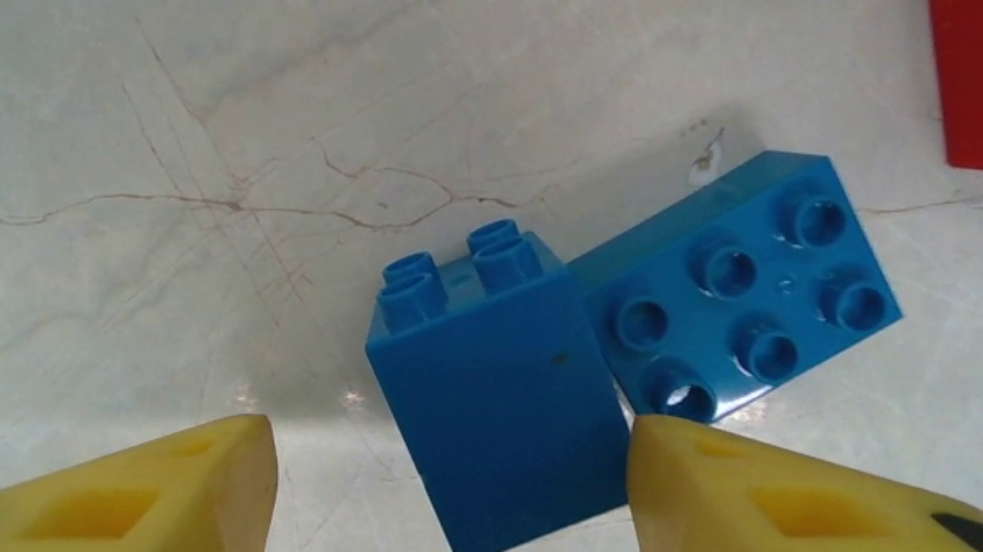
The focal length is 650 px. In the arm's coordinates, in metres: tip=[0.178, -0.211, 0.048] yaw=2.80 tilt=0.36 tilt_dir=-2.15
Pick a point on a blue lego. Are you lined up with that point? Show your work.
Blue lego: pixel (484, 354)
Where the gripper would land: (452, 449)
Error right in the image ≈ 0.004 m
Error up in the image ≈ 0.014 m
Image right, in the arm's axes = (cos(yaw), sin(yaw)) = (cos(2.80), sin(2.80)) = (-0.942, 0.335)
Image up, in the arm's axes = (-sin(yaw), cos(yaw)) = (-0.335, -0.942)
Move = error right * image right + error up * image up = 0.004 * (-0.942, 0.335) + 0.014 * (-0.335, -0.942) = (-0.008, -0.012) m
Goal = tip + move = (0.178, -0.211) + (-0.008, -0.012) = (0.170, -0.223) m
Length of the move = sqrt((-0.008)^2 + (-0.012)^2) = 0.014 m
Lined up (within 0.02 m)? 0.014 < 0.02, so yes
